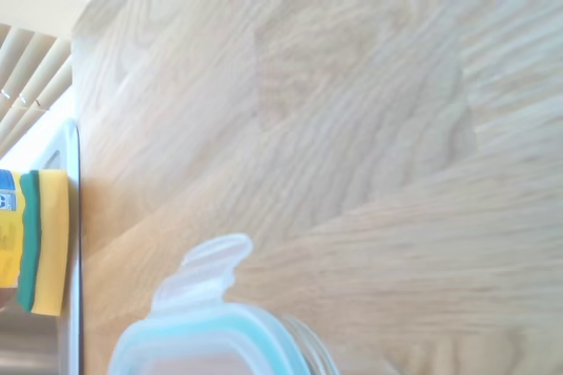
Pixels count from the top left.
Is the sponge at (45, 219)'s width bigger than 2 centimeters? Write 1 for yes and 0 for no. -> 1
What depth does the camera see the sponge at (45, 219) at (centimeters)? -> 44.8 centimeters
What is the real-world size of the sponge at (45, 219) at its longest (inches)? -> 4.1 inches
